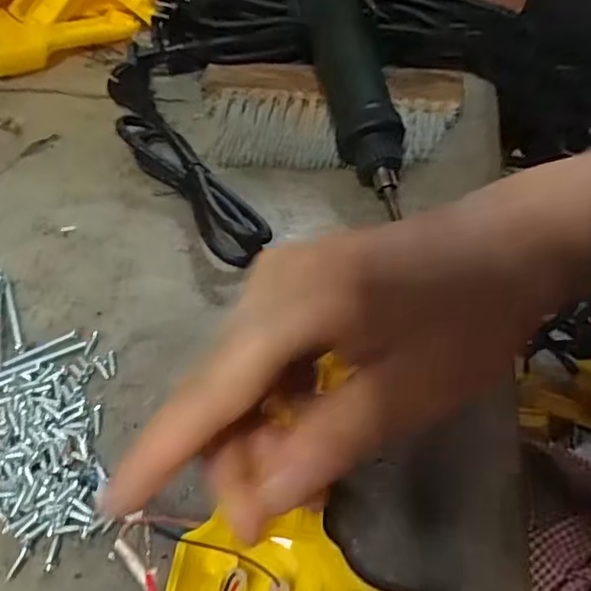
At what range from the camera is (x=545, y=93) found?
0.531 m

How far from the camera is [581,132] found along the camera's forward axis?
0.613 m

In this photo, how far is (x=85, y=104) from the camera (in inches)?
18.52

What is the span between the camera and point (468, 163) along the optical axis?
428 millimetres

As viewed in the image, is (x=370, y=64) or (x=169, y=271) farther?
(x=370, y=64)

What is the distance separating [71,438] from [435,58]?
1.346 ft

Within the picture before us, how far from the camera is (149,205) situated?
382 millimetres

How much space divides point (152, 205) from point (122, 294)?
83 millimetres

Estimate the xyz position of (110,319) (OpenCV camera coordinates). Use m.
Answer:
(-0.103, 0.013, 0.310)

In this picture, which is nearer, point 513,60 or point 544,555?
point 544,555

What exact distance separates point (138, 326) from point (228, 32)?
286 mm

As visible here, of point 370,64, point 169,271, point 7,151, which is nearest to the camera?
point 169,271

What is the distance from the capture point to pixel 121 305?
1.042 ft

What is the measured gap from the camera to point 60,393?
26.9cm

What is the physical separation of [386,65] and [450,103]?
0.206 feet

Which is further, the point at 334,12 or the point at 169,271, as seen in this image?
the point at 334,12

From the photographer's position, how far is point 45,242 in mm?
348

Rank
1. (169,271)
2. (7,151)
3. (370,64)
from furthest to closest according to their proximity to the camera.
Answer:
(370,64), (7,151), (169,271)

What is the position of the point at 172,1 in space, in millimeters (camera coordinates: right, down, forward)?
(-110, -255, 503)

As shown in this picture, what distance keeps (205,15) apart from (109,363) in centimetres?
32.6

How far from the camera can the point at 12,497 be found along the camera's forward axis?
231mm

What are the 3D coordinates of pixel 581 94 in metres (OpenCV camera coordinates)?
(0.237, -0.171, 0.551)

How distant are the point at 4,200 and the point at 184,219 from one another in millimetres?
125
